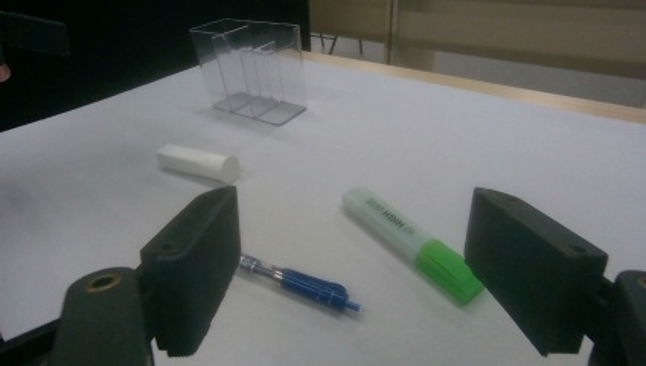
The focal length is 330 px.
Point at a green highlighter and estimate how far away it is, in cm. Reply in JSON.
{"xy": [441, 263], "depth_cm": 20.7}
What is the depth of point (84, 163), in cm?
35.8
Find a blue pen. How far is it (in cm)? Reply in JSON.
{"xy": [326, 293], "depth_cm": 19.9}
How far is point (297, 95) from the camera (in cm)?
42.3
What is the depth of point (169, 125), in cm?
41.8
